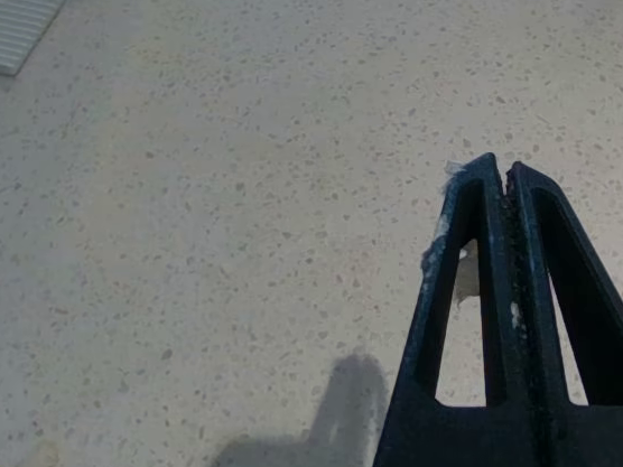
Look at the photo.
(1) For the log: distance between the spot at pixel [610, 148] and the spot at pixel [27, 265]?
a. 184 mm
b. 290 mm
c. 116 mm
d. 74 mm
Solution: b
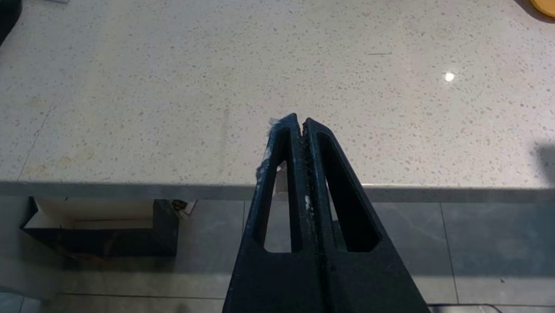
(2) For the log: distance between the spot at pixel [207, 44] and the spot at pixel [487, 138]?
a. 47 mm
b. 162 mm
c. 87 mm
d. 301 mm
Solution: d
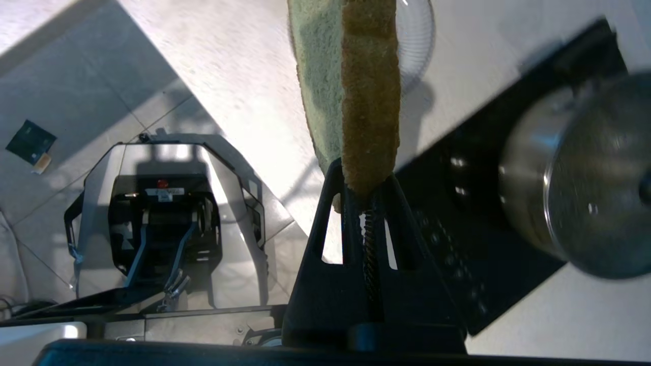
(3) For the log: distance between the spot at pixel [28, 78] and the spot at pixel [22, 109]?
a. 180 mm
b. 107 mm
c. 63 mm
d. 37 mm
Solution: b
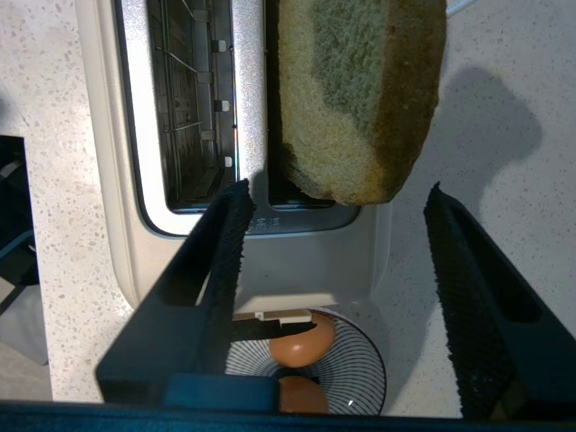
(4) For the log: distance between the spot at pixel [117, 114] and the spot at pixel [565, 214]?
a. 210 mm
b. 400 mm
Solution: b
